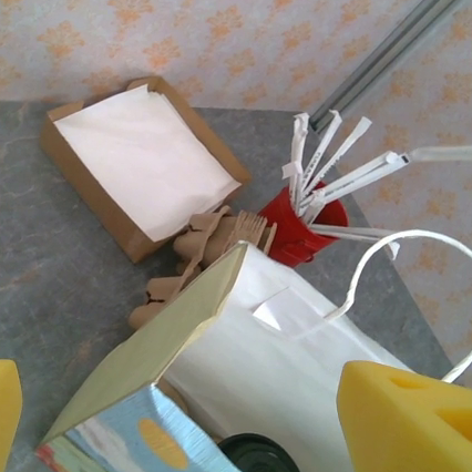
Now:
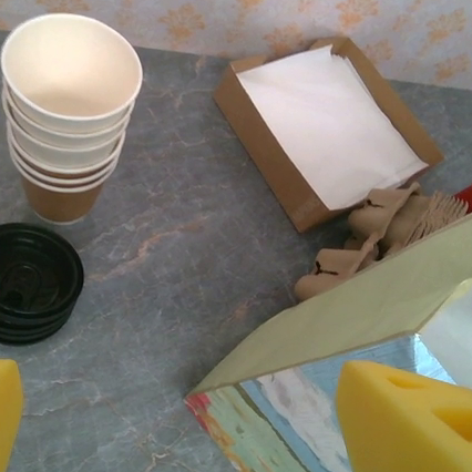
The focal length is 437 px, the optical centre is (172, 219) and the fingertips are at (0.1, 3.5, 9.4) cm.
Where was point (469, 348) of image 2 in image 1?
[254, 355]
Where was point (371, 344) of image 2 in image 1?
[132, 392]
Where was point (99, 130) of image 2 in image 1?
out of view
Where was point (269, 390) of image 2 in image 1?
[86, 436]
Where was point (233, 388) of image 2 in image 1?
[63, 437]
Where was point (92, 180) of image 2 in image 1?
out of view
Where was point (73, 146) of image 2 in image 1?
out of view
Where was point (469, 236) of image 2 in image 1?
[217, 277]
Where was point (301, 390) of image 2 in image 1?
[104, 434]
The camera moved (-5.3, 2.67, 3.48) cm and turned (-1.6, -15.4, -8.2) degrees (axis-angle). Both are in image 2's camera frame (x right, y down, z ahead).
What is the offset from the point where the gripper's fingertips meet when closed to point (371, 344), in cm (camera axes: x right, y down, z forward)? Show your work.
In image 1: (132, 392)
Lens distortion: small
With the camera's turn undone = (132, 392) rotated by (1.6, 15.4, 8.2) degrees = (226, 380)
Parallax in x = 226 − 371 = -145 px
Pixels from centre = 226 − 172 = 54 px
Depth = (focal length × move right − pixels from centre × move ahead) ÷ parallax = (437 × (-5.3) − 54 × 3.48) ÷ (-145) = (-2316.1 − 187.92) ÷ (-145) = -2504.02 ÷ (-145) = 17.3 cm
Right of the camera = (x − centre x) × depth ÷ focal length = (371 − 172) × 17.3 ÷ 437 = 7.9 cm
Down from the camera = (y − centre y) × depth ÷ focal length = (344 − 219) × 17.3 ÷ 437 = 4.9 cm
From the fingertips = (right, down, depth) − fingertips = (7.9, 4.9, 17.3) − (0.1, 3.5, 9.4) = (7.8, 1.4, 7.9) cm
Would the fingertips close on that exact spot? no
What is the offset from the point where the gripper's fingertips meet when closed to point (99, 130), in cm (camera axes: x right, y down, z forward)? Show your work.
In image 1: out of view, so can't triangulate
Depth ≈ 27.9 cm
Right of the camera = (x − centre x) × depth ÷ focal length = (99 − 172) × 27.9 ÷ 437 = -4.7 cm
Down from the camera = (y − centre y) × depth ÷ focal length = (130 − 219) × 27.9 ÷ 437 = -5.7 cm
From the fingertips = (right, down, depth) − fingertips = (-4.7, -5.7, 27.9) − (0.1, 3.5, 9.4) = (-4.8, -9.2, 18.5) cm
Would the fingertips close on that exact spot? no
